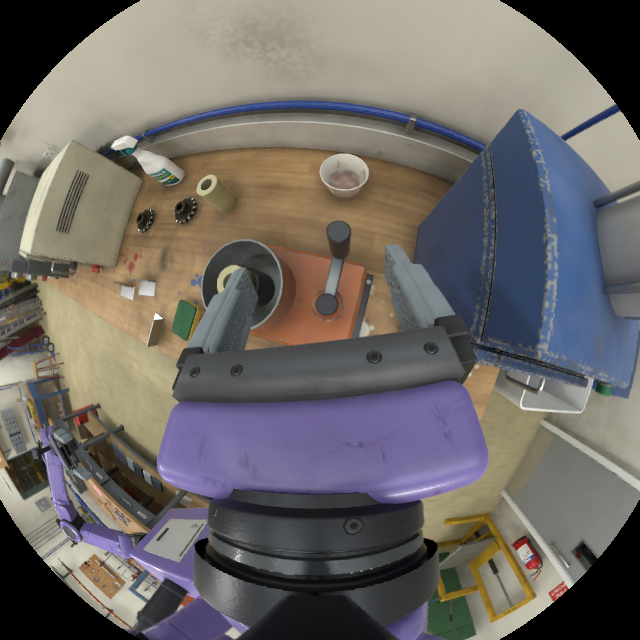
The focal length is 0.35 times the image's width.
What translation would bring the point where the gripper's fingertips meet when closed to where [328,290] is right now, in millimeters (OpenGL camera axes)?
(13, 3, -120)

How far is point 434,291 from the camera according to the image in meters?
0.09

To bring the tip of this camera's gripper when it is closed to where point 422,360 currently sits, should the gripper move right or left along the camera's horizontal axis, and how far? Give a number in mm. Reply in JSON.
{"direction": "right", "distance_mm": 31}

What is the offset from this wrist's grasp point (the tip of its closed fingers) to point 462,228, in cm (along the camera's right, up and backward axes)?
(18.7, 8.5, -7.8)

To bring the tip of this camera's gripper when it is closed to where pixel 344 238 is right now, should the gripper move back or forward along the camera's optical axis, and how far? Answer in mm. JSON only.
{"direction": "forward", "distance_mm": 46}

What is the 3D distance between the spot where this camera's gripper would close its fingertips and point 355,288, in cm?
29.2

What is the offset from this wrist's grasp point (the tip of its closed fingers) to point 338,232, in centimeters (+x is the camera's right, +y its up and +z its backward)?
(2.0, 4.9, -4.7)

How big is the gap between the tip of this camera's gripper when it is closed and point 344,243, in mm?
72

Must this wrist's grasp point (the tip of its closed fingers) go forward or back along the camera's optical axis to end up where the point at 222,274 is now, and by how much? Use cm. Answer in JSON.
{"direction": "forward", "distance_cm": 18.1}

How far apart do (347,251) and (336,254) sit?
0.043ft

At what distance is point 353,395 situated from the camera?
0.06m

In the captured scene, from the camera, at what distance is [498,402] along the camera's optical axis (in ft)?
4.05

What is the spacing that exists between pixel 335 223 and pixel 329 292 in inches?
3.68

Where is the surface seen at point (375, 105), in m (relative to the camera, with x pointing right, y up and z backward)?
(0.119, 0.458, -0.303)

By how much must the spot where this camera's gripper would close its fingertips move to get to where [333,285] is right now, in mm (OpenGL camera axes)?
(19, 9, -119)

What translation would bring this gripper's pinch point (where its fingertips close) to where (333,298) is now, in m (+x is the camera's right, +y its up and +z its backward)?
(0.019, -0.007, -0.116)

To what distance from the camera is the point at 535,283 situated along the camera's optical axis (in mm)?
99

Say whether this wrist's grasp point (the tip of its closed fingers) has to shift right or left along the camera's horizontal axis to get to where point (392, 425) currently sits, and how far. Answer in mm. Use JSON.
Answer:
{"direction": "right", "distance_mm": 19}

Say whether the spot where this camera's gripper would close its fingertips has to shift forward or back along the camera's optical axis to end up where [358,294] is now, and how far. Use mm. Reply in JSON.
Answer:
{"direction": "forward", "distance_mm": 282}
